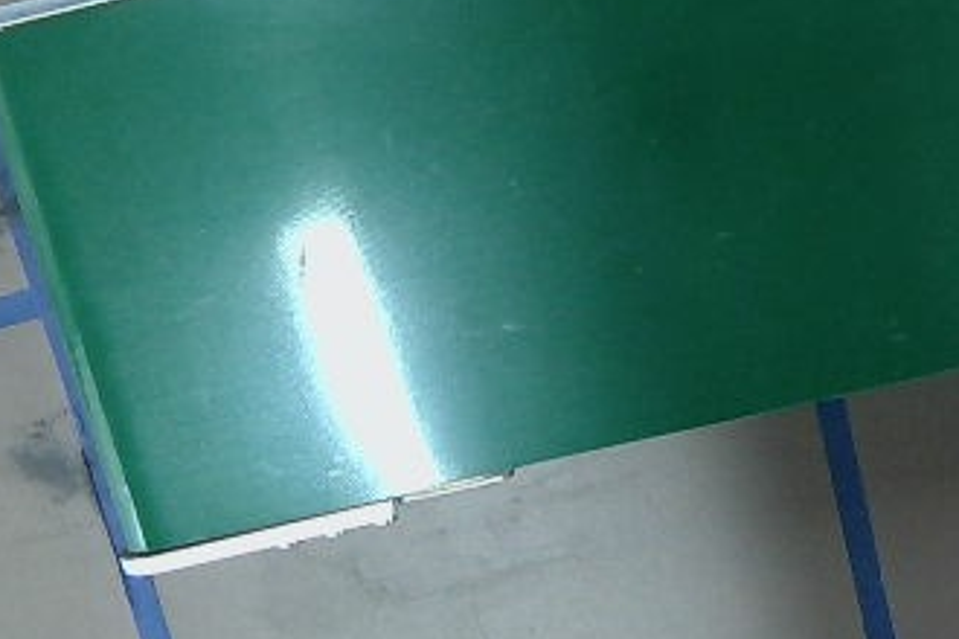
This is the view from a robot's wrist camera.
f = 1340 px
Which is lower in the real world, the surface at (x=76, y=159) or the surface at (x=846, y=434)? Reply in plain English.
The surface at (x=846, y=434) is lower.
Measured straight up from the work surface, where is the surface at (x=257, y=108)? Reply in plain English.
Its height is 7 cm.
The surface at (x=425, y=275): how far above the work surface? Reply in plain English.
Its height is 7 cm.
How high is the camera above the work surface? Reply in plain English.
It's 43 cm up.
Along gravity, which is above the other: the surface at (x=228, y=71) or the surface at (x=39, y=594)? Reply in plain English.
It's the surface at (x=228, y=71).
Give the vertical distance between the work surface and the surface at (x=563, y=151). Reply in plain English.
It's 7 cm up.
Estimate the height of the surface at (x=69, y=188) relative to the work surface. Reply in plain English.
Its height is 7 cm.
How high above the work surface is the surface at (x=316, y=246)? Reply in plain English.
It's 7 cm up.
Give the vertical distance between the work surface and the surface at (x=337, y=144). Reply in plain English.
It's 7 cm up.
